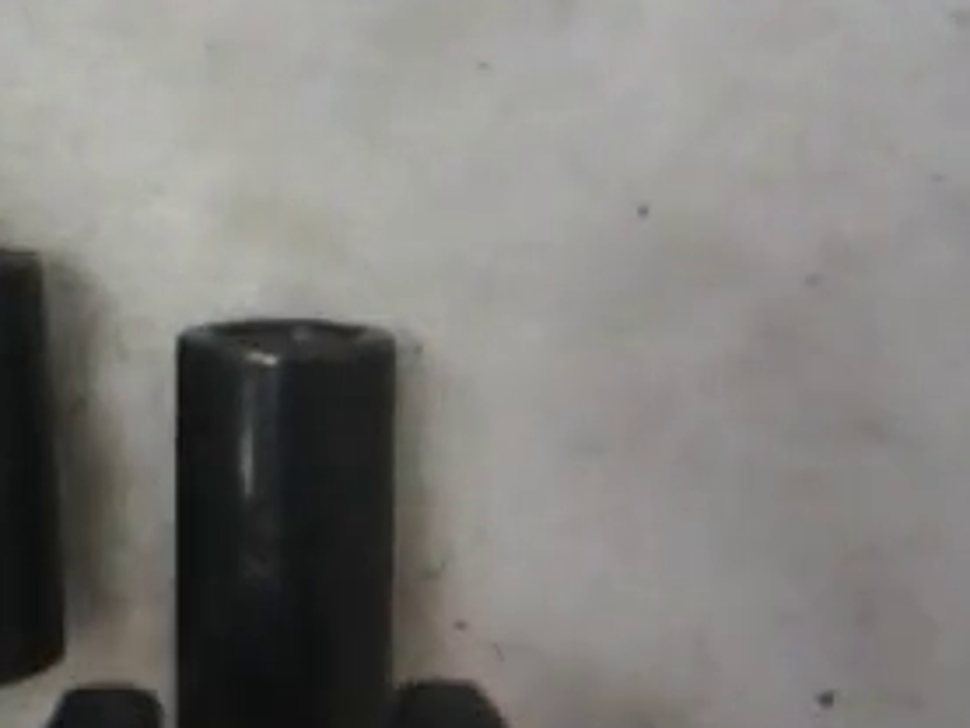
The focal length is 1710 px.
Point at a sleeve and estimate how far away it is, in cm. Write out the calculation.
Pixel: (288, 540)
Endpoints: (176, 549), (393, 549)
Apparent span = 393 - 176 = 217 px
Actual span ≈ 1.7 cm
Distance = focal length · actual span / apparent span = 1710 · 1.7 / 217 = 13.4 cm
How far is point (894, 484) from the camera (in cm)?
14.1
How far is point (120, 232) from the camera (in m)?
0.143
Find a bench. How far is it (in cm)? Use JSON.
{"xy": [730, 92], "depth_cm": 13.8}
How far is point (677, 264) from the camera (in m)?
0.140
